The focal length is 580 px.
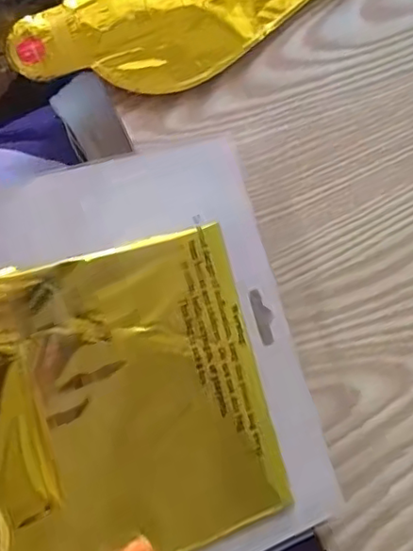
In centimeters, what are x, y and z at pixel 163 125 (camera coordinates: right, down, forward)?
(-2.5, -8.9, 32.7)

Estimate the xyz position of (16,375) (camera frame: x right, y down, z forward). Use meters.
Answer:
(-0.082, 0.039, 0.271)

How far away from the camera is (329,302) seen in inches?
13.04

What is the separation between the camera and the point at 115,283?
0.279 metres

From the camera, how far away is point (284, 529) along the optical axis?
0.305 m

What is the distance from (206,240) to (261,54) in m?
0.123

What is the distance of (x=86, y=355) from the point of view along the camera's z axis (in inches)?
10.91

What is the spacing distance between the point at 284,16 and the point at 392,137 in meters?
0.098

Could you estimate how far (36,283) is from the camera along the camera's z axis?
27.3cm

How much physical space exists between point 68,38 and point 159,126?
7.5 cm

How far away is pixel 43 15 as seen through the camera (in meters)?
0.314

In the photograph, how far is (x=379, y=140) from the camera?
0.330 m

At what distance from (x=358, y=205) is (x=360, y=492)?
5.82 inches

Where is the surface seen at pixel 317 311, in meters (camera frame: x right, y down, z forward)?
(0.061, 0.015, 0.331)

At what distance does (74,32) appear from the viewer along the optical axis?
0.317m

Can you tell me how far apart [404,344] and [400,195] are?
0.082 m

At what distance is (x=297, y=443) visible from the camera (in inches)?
12.32

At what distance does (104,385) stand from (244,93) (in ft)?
0.576
